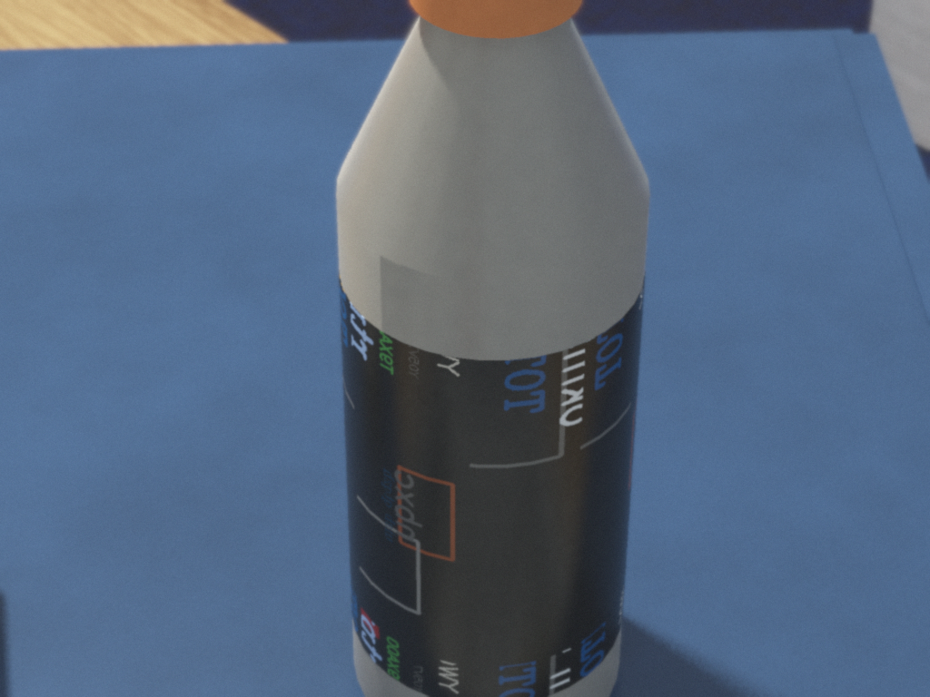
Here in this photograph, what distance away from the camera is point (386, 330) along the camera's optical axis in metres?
0.41

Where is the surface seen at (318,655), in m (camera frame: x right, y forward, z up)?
(-0.031, 0.496, -0.066)

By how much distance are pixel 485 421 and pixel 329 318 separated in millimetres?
175

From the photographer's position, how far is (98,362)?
0.57 m

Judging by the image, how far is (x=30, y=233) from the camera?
614 millimetres

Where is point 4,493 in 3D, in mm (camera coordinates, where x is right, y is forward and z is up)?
(-106, 536, -33)

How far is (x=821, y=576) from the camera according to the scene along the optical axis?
0.52 metres

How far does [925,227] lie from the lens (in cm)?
61.7

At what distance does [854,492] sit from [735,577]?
0.04 meters

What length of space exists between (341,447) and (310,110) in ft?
0.48

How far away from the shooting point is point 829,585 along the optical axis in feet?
1.68

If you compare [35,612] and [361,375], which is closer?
[361,375]

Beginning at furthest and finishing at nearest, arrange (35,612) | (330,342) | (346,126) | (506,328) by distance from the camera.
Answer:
(346,126) > (330,342) > (35,612) > (506,328)

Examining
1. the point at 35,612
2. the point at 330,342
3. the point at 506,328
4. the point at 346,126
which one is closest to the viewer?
the point at 506,328

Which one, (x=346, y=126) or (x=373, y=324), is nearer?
(x=373, y=324)

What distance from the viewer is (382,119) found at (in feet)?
1.32

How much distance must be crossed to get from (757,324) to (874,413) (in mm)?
42

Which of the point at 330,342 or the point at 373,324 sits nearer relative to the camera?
the point at 373,324

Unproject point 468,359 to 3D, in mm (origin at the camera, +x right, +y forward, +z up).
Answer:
(1, 409, -2)

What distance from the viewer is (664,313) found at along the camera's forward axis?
0.59 meters

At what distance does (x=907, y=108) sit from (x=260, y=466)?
2100 mm

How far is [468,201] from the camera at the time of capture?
395 millimetres

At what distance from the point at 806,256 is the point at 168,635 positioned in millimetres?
206
